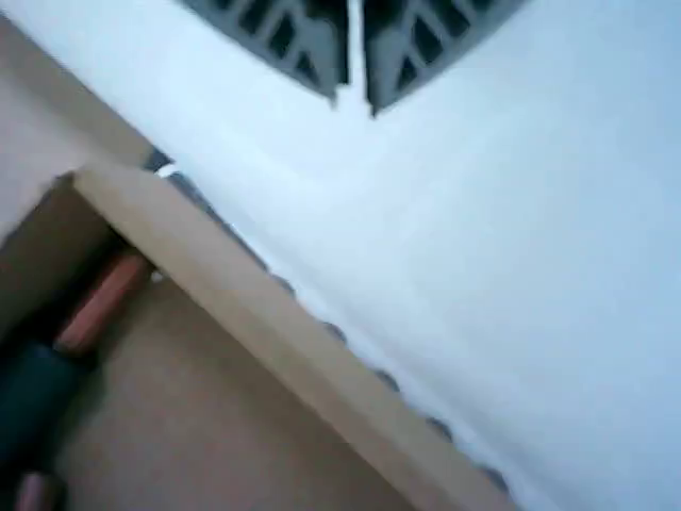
Depth to the point at (x=228, y=149), please. About 243 mm from the camera.
Estimate how far the point at (x=228, y=149) lies from the point at (x=385, y=345) in the physical scene. The distance is about 128 mm.
What is the depth value of the point at (x=385, y=345)? It's about 251 mm away.
